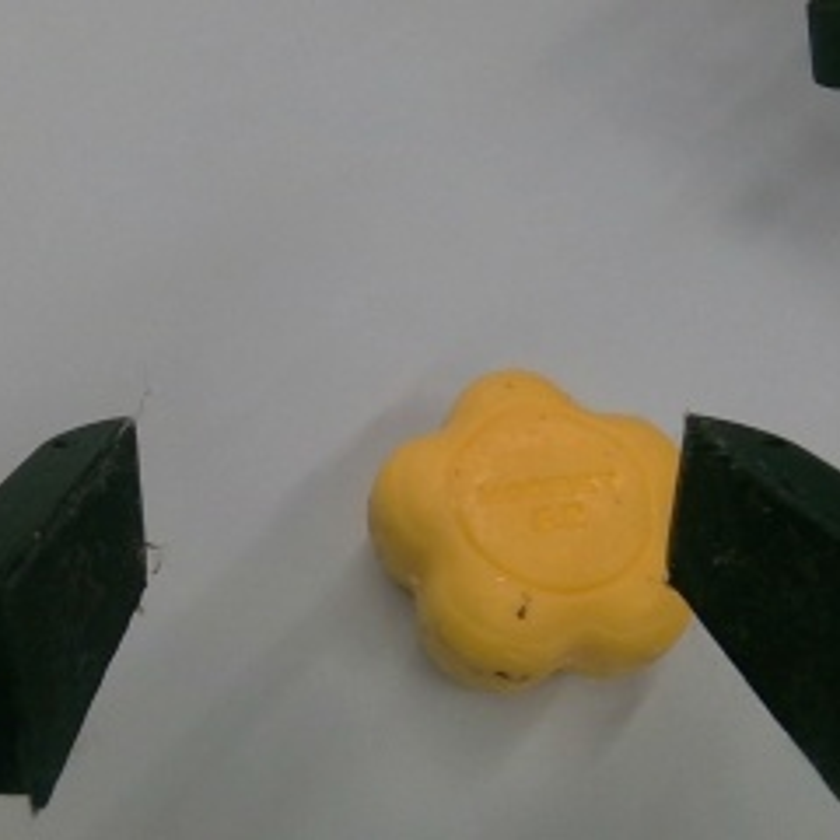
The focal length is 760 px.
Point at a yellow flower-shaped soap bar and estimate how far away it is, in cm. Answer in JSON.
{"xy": [523, 498], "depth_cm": 14.1}
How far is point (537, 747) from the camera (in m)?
0.153
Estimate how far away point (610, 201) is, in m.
0.229
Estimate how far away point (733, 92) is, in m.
0.256
